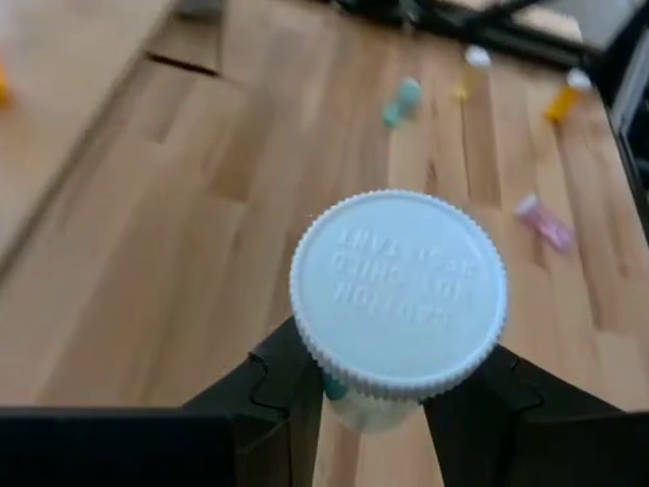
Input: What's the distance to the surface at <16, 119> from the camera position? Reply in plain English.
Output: Estimated at 230 millimetres.
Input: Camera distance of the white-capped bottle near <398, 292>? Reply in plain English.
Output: About 64 millimetres from the camera.
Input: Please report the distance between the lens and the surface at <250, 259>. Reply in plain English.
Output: Its depth is about 379 millimetres.
